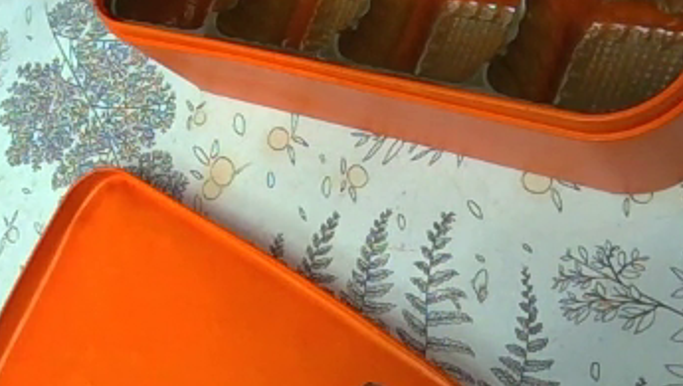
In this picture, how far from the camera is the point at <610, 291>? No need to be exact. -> 10 in
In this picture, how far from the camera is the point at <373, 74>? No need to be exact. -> 9 in
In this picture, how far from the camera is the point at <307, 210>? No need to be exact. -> 12 in
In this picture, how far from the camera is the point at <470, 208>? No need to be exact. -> 11 in
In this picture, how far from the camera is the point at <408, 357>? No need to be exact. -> 10 in
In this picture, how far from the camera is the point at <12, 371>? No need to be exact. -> 13 in
